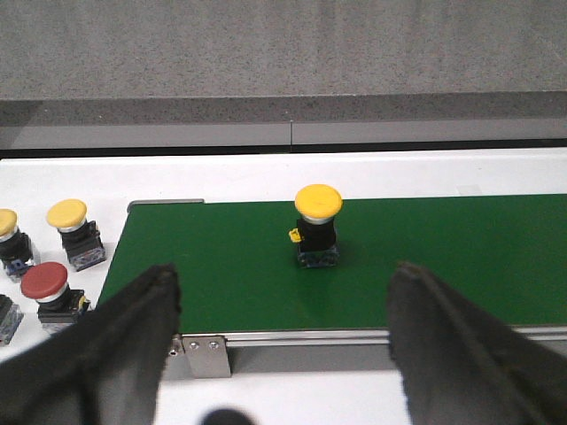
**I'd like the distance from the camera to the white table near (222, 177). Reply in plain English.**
That's 586 mm.

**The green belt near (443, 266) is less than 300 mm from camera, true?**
No

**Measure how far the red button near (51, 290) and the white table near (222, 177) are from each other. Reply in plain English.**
Just about 264 mm.

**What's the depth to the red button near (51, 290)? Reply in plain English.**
Its depth is about 371 mm.

